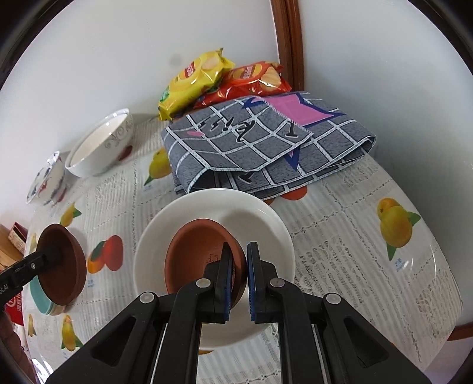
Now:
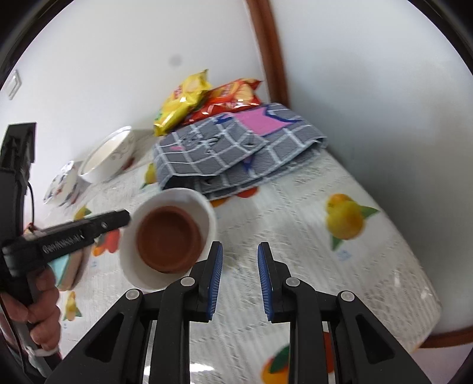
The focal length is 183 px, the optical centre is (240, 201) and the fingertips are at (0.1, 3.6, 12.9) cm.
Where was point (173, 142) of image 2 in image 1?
[190, 126]
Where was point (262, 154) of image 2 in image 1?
[307, 148]
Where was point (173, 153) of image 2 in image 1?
[193, 139]
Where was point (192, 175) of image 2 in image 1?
[231, 170]
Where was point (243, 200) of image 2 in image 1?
[291, 203]
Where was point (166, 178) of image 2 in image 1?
[199, 173]
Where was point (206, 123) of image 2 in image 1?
[229, 106]
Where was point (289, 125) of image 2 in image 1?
[332, 117]
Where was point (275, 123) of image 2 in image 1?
[315, 113]
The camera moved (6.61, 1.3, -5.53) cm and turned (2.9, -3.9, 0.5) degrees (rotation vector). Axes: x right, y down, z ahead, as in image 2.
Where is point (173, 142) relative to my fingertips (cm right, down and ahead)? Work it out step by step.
Match in image 1: (190, 126)
Lens distortion: too large to triangulate
Depth by eye ~ 31.6 cm
Right of the camera ~ -12.5 cm
Down from the camera ~ -11.0 cm
Offset = (right, down, depth) - fingertips = (-12.5, -11.0, 31.6) - (0.1, 3.6, 12.9) = (-12.6, -14.6, 18.7) cm
Is that point where the fingertips would close? no
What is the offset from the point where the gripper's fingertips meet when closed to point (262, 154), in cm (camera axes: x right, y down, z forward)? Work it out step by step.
Match in image 1: (307, 148)
Lens distortion: too large to triangulate
Depth by eye ~ 26.3 cm
Right of the camera ~ 3.2 cm
Down from the camera ~ -7.0 cm
Offset = (right, down, depth) - fingertips = (3.2, -7.0, 26.3) - (0.1, 3.6, 12.9) = (3.1, -10.6, 13.4) cm
Is that point where the fingertips would close? no
